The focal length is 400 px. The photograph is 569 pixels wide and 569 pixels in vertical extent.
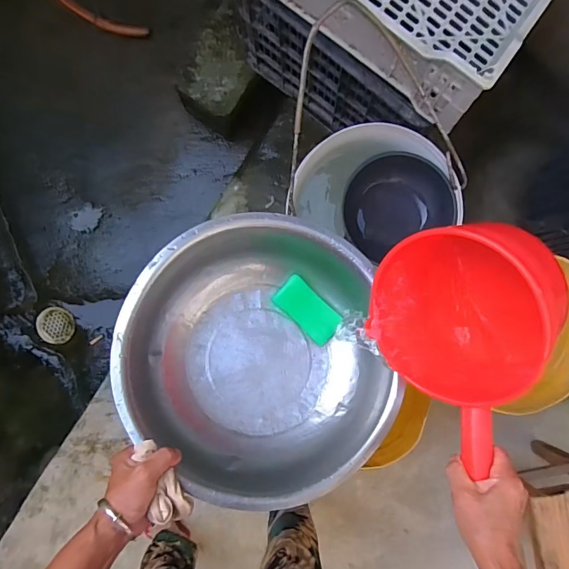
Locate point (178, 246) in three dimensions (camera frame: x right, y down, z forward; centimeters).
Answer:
(-12.7, -4.1, 50.1)

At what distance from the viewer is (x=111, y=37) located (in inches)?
49.24

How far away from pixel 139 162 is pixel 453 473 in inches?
47.74

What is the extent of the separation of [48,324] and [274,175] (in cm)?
83.5

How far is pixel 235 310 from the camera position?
1.985 feet

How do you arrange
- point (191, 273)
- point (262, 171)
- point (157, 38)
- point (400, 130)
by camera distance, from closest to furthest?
1. point (191, 273)
2. point (400, 130)
3. point (262, 171)
4. point (157, 38)

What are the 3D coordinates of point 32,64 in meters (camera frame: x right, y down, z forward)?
(-0.870, -0.746, 1.558)

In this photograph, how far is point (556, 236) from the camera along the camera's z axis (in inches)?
34.70

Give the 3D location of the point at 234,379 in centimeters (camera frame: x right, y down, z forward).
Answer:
(-7.2, 14.6, 58.6)

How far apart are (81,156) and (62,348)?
0.59m

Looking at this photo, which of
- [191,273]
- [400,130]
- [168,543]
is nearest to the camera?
[191,273]

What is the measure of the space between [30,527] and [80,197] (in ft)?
3.12

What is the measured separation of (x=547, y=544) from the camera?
2.310ft

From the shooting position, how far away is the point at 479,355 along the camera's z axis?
1.478 ft

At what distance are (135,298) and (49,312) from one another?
0.97 m

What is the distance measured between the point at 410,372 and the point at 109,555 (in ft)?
1.20

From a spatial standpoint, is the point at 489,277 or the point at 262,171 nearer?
the point at 489,277

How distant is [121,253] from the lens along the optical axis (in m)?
1.30

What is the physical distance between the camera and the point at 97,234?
50.90 inches

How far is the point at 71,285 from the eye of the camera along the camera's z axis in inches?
50.62

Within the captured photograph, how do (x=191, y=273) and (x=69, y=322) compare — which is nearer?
(x=191, y=273)

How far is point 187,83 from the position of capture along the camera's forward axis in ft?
3.69
